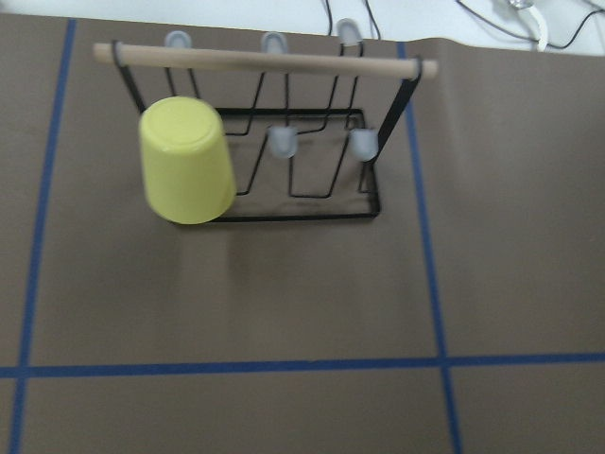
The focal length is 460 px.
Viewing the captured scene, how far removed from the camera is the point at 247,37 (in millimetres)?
553

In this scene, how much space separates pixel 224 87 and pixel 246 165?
0.336 ft

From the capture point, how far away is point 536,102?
0.581 metres

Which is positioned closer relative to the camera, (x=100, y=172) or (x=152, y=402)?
(x=152, y=402)

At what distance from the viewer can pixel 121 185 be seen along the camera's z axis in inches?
18.85

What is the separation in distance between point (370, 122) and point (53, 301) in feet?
1.238

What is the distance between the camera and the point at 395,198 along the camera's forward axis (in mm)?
515

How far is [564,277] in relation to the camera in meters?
0.512

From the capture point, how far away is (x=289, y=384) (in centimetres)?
44.2

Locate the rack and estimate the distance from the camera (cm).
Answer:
(312, 180), 50.5 cm

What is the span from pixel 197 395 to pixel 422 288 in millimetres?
246

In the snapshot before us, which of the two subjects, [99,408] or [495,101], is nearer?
[99,408]

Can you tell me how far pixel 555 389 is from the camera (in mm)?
473

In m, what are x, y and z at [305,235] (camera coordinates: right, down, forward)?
(-0.035, 0.008, 0.489)

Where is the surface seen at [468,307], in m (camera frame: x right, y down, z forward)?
(0.137, 0.085, 0.488)

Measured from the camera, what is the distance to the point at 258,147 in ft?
1.667

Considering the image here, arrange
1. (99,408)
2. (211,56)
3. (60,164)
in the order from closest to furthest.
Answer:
(211,56) < (99,408) < (60,164)

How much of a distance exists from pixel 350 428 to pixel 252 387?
10.0 cm
